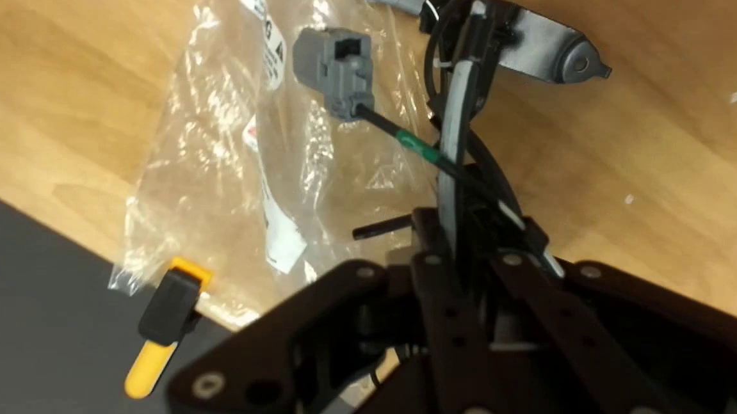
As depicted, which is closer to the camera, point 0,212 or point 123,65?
point 123,65

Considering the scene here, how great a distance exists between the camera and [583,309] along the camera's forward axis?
0.325 feet

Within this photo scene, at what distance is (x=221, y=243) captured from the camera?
0.334m

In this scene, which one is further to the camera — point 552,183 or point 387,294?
point 552,183

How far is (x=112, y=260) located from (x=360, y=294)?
0.315 meters

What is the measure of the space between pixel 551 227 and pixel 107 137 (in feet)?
0.987

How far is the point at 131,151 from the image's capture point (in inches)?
12.57

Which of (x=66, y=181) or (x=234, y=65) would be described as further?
(x=66, y=181)

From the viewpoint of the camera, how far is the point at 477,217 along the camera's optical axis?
15.4 cm

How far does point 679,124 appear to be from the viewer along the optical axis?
0.874 ft

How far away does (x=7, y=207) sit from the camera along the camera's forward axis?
0.352m

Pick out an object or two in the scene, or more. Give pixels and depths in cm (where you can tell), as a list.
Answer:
- grey connector [339,71]
- metal bracket [540,45]: 22.0 cm
- bag [205,134]: 30.6 cm

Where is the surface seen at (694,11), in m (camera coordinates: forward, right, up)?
(0.244, 0.169, 0.102)

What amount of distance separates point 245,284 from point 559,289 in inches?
10.79

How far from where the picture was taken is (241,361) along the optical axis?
88mm

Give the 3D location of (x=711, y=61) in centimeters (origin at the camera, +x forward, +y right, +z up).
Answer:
(25.1, 18.3, 7.8)

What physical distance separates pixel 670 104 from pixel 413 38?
148 mm

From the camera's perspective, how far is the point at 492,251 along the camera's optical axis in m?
0.135
